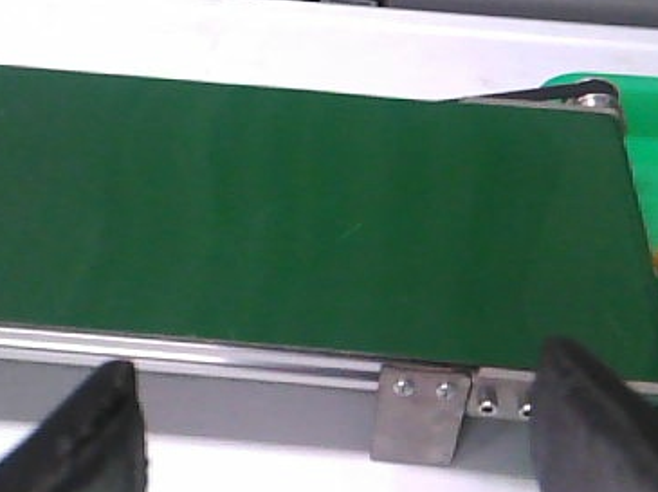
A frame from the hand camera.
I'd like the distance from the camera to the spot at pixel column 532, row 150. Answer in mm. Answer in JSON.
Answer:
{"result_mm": 403}
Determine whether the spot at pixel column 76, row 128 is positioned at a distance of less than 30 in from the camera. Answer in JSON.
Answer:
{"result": true}
